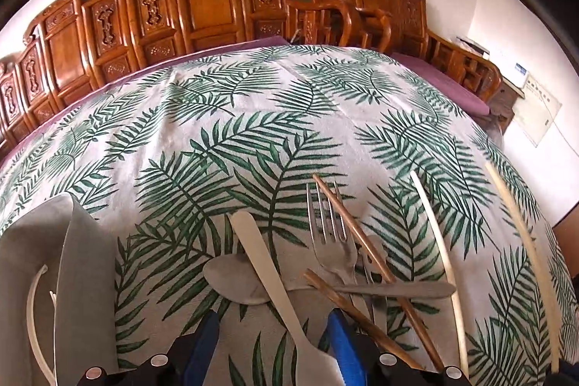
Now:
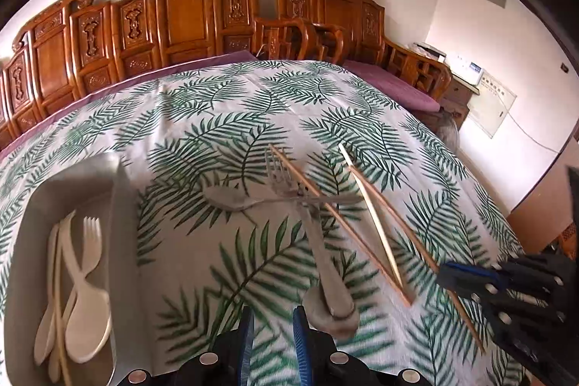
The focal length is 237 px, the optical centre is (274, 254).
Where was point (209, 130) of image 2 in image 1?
[225, 140]
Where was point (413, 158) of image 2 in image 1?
[492, 193]
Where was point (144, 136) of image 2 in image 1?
[139, 146]
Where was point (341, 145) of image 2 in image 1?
[413, 172]
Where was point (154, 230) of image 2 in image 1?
[136, 318]
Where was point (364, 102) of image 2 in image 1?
[427, 104]
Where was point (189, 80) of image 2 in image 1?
[207, 68]
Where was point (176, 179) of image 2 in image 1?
[169, 226]
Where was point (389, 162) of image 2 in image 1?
[469, 202]
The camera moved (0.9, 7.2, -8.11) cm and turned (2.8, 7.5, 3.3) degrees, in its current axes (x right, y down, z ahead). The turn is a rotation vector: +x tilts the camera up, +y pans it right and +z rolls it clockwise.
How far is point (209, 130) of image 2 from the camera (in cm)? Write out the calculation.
Same point in image 1: (225, 140)
Lens distortion: too large to triangulate
Depth by eye: about 27.4 cm
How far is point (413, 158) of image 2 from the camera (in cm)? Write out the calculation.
Same point in image 1: (492, 193)
Lens distortion: too large to triangulate
Depth by eye: about 29.2 cm
